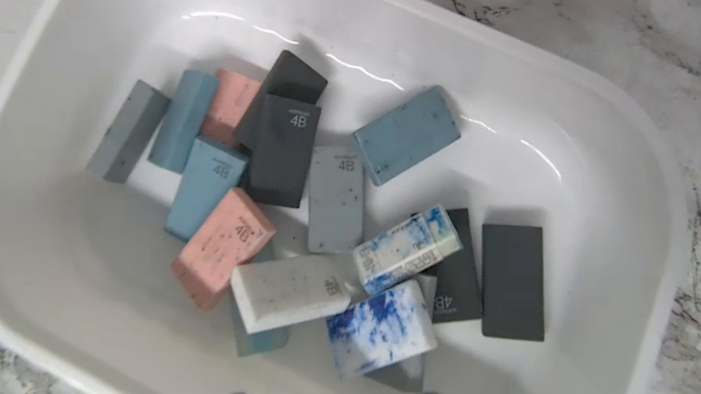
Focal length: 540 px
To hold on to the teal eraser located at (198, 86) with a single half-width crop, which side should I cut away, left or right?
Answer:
right
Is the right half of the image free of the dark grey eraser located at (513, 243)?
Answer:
no
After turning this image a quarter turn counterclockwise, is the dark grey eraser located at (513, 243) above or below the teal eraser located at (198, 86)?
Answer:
above
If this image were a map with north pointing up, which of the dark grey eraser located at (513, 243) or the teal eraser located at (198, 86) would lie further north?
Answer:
the teal eraser
